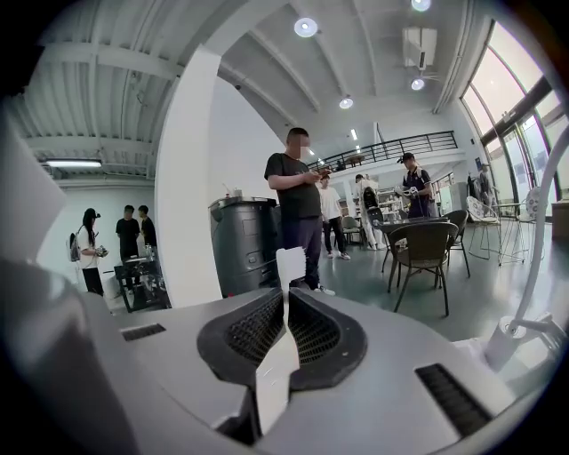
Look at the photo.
<question>I want to know how far point (369, 274) is from the camera.</question>
<answer>about 1.49 metres</answer>
<question>I want to know how far point (344, 279) is from the camera.</question>
<answer>about 1.52 metres</answer>
<question>I want to know how far point (277, 159) is from the camera.</question>
<answer>about 0.98 metres</answer>
<question>I want to know how far point (355, 256) is from the camera.</question>
<answer>about 2.34 metres</answer>
<question>I want to know how far point (407, 227) is from the camera.</question>
<answer>about 0.69 metres</answer>
